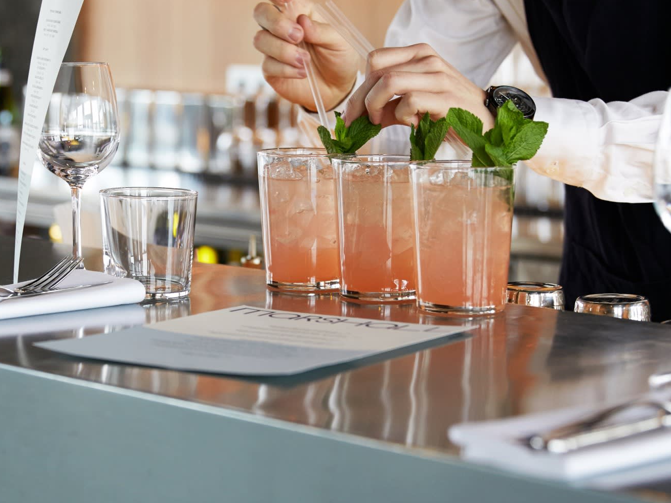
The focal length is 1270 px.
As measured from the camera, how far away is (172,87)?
3.95 meters

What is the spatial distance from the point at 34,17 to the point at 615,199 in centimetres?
296

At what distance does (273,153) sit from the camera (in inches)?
45.3

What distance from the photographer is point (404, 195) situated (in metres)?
1.07

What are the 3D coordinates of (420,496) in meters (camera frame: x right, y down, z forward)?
(0.04, 0.13, 0.66)

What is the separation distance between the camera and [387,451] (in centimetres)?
67

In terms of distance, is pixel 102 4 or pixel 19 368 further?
pixel 102 4

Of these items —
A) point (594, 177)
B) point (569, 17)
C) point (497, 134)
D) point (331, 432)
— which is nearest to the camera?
point (331, 432)

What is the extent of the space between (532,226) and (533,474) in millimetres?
2145

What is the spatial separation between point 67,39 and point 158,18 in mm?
2995

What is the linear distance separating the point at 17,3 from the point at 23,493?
352 cm

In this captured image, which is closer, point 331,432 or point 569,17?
point 331,432

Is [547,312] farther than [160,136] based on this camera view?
No

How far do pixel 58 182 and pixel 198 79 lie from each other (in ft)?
2.34

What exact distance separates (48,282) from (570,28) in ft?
3.11

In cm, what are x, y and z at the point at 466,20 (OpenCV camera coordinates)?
(19, -34, 191)

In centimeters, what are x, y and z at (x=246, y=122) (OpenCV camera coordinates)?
(-25, -36, 357)

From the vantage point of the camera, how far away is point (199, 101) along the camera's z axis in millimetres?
3690

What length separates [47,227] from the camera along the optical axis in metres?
3.11

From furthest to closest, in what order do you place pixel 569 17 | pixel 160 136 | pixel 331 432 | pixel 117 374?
pixel 160 136
pixel 569 17
pixel 117 374
pixel 331 432

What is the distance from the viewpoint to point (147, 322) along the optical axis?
991 millimetres

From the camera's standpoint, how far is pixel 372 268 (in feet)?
3.58

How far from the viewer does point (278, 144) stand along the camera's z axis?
337 cm
